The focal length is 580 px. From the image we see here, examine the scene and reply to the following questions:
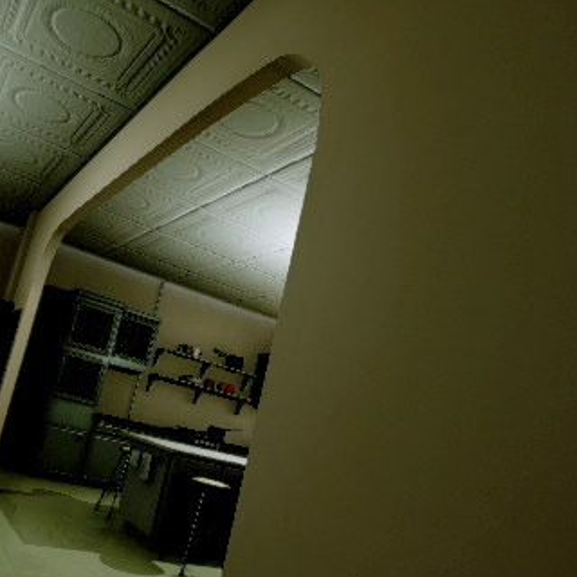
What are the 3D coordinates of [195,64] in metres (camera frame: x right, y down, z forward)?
(-0.49, -1.12, 2.95)

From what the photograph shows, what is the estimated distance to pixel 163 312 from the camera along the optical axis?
7740mm

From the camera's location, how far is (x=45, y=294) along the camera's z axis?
22.3 feet

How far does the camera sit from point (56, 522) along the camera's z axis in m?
4.24

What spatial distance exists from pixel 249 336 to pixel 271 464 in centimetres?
713

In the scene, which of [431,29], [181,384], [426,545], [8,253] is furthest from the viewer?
[181,384]

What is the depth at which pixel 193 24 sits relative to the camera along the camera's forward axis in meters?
2.76

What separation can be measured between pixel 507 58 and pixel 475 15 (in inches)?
7.4

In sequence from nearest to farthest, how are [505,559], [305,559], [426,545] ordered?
[505,559]
[426,545]
[305,559]

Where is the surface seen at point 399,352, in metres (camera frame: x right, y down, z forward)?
(0.22, 0.14, 1.24)

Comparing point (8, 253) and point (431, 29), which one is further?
point (8, 253)

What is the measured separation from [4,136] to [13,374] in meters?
2.03

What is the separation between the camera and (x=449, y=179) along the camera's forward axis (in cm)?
130

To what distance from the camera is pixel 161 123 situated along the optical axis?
3.13m

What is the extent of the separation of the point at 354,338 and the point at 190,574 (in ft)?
10.5

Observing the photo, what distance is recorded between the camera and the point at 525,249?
1098 mm

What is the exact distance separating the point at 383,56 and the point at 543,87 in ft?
1.83

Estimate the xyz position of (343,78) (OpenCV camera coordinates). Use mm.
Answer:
(140, -600, 1768)

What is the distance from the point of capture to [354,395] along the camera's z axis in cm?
130

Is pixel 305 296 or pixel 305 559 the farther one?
pixel 305 296

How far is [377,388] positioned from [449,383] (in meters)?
0.18

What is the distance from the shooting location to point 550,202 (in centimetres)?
109

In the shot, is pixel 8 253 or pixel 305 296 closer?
pixel 305 296
